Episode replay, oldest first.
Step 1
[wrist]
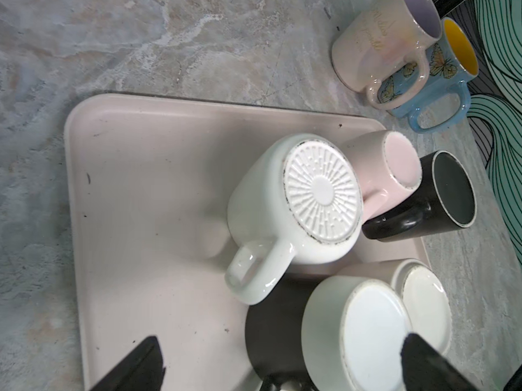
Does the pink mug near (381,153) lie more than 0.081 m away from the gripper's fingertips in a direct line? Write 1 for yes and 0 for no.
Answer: 1
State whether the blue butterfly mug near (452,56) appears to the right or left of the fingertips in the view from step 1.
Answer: right
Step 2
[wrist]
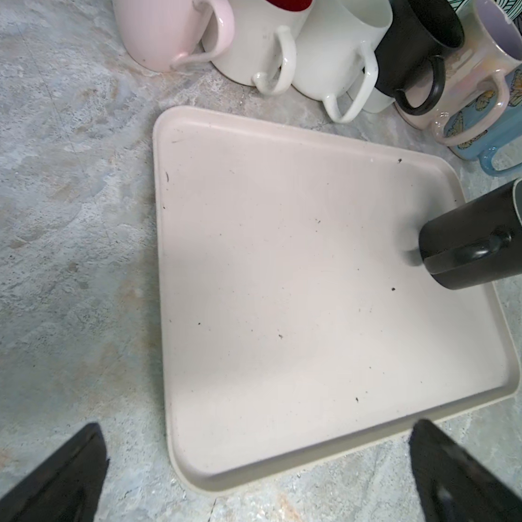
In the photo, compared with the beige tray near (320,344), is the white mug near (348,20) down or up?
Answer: up
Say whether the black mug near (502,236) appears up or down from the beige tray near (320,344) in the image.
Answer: up
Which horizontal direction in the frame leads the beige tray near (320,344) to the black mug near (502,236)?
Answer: right
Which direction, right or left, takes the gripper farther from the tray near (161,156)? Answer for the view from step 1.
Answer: right
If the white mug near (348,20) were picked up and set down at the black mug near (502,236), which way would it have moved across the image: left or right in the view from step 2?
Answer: right
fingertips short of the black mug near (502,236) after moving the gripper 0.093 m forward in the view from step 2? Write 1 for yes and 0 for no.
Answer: 1
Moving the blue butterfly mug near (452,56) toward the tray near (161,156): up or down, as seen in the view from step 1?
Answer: down
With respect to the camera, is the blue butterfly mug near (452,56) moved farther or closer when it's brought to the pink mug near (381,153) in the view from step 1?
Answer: closer
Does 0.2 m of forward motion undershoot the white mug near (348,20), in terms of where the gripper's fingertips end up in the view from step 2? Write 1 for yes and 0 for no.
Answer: 1
